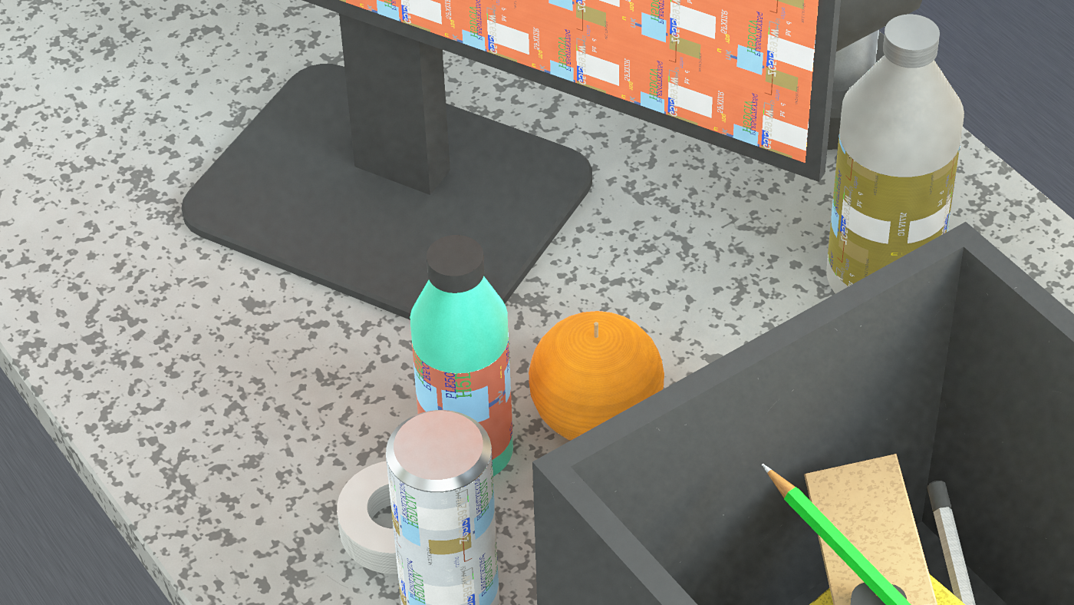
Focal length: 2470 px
estimated 3D distance, the monitor at [483, 173] to the can at [443, 510]:
0.36 m
Distance (the bottle at [894, 156], the spot at pixel [927, 532]):
0.21 m
depth reading for the monitor at [483, 173]:
1.55 m
the bottle at [894, 156] z distance from camera:
1.38 m
